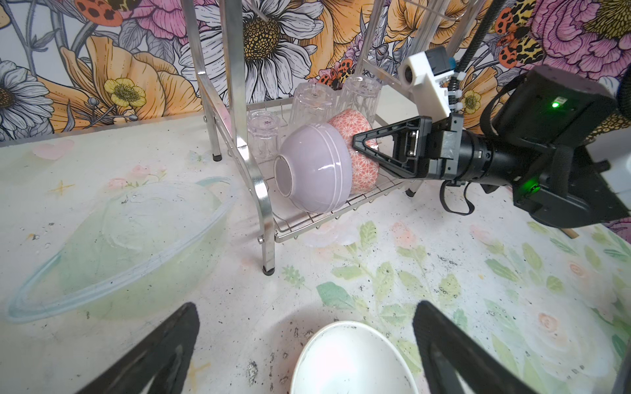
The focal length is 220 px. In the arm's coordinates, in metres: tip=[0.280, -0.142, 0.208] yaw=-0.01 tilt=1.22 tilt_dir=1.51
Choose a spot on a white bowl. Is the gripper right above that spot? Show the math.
White bowl: at (312, 164)
Where the gripper would land: (279, 374)
Gap right in the picture: about 0.016 m
Gap up in the picture: about 0.163 m
Picture right, in the arm's axes = (cos(yaw), sin(yaw)) = (cos(-0.01), sin(-0.01)) = (1.000, -0.010)
Picture up, in the arm's axes = (-sin(yaw), cos(yaw)) = (0.010, 1.000)
Move = gap right * picture right + gap up * picture up = 0.016 * (1.000, -0.010) + 0.163 * (0.010, 1.000) = (0.018, 0.163) m
New position = tip + move = (0.280, -0.142) + (0.018, 0.163) = (0.298, 0.021) m
Distance to move = sqrt(0.018^2 + 0.163^2) = 0.164 m
Lined up (within 0.02 m)? 0.164 >= 0.02, so no
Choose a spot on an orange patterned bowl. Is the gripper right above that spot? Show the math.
Orange patterned bowl: at (349, 120)
Where the gripper would land: (279, 374)
Gap right in the picture: about 0.064 m
Gap up in the picture: about 0.229 m
Picture right, in the arm's axes = (cos(yaw), sin(yaw)) = (cos(-0.01), sin(-0.01)) = (1.000, -0.010)
Picture up, in the arm's axes = (-sin(yaw), cos(yaw)) = (0.010, 1.000)
Move = gap right * picture right + gap up * picture up = 0.064 * (1.000, -0.010) + 0.229 * (0.010, 1.000) = (0.066, 0.228) m
New position = tip + move = (0.280, -0.142) + (0.066, 0.228) = (0.346, 0.086) m
Distance to move = sqrt(0.066^2 + 0.228^2) = 0.237 m
Lined up (within 0.02 m)? 0.237 >= 0.02, so no
